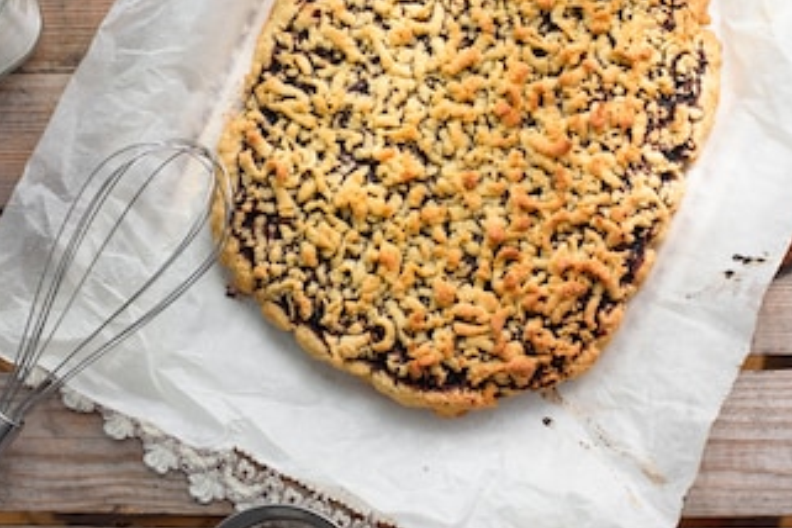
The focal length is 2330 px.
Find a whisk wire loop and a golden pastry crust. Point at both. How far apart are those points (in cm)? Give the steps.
Whisk wire loop: pixel (97, 243), depth ≈ 119.4 cm
Golden pastry crust: pixel (467, 124), depth ≈ 118.0 cm
Offset in the image plane ≈ 19.8 cm
Depth offset = 119.4 - 118.0 = 1.4 cm
Total distance = √(offset in the image plane² + depth offset²) = √(19.8² + 1.4²) = 19.8 cm
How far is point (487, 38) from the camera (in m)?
1.185
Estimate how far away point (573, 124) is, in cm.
117.5
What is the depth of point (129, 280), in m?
1.194
